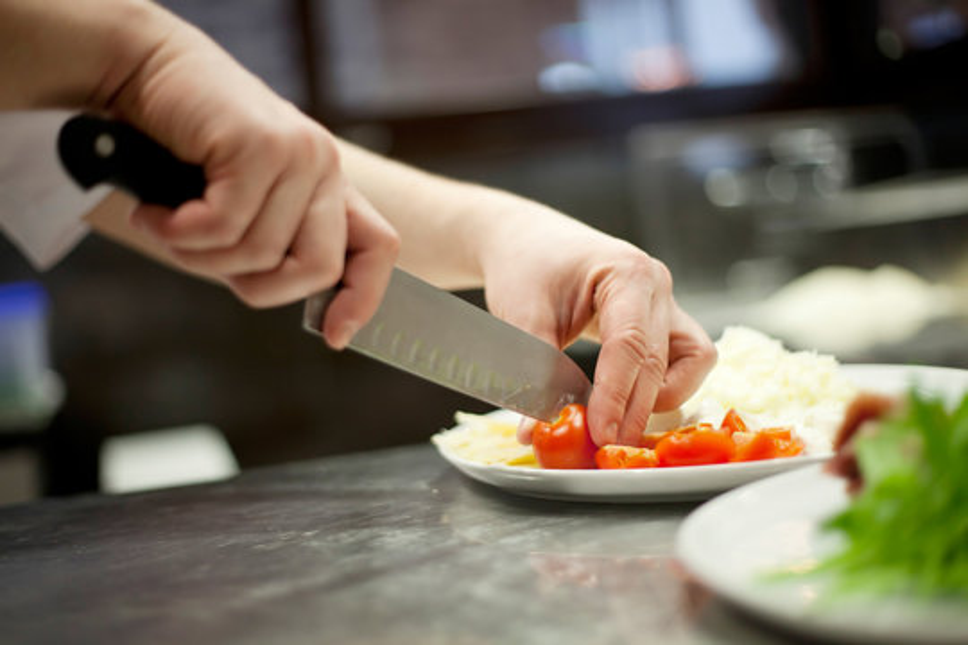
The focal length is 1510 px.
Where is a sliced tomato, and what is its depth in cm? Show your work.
Position in the image: (694, 448)
Edge pixels: (656, 450), (734, 445)
Size in the image = sqrt((734 - 656)^2 + (450 - 445)^2) = 78 px
True size: about 3.7 cm
Distance = focal length * true size / size in the image = 1510 * 3.7 / 78 = 71.6 cm
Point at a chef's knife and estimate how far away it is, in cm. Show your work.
Position in the image: (406, 301)
Edge pixels: (61, 129), (585, 402)
Size in the image = sqrt((585 - 61)^2 + (402 - 129)^2) = 591 px
True size: about 30.1 cm
Distance = focal length * true size / size in the image = 1510 * 30.1 / 591 = 76.9 cm
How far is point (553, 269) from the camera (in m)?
0.855
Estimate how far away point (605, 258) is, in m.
0.831
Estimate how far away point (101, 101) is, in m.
0.655
